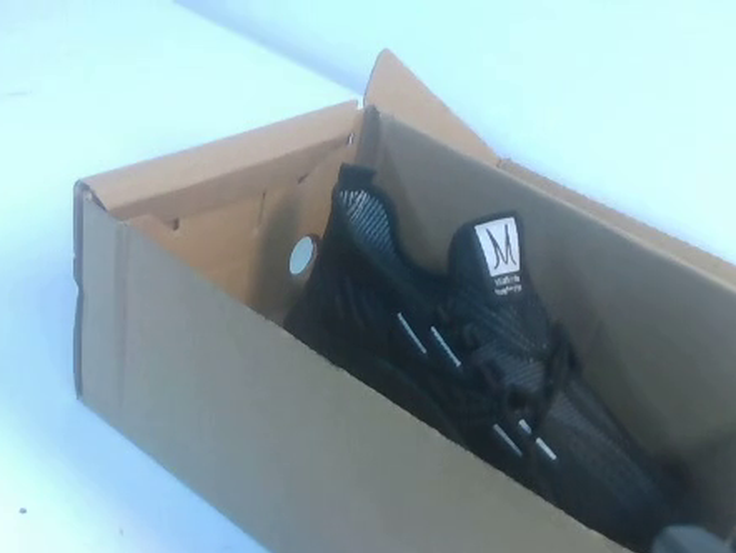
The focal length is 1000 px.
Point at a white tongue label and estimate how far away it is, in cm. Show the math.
Position in the image: (500, 240)
Edge pixels: (494, 220), (508, 292)
Apparent span = √((508 - 494)² + (292 - 220)²) = 73 px
Physical span ≈ 3.7 cm
Depth = focal length · physical span / apparent span = 1000 · 3.7 / 73 = 50.7 cm
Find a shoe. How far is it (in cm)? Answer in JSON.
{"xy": [462, 345], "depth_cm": 50.4}
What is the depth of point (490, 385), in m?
0.497
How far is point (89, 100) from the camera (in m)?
0.837
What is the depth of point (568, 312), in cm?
56.3
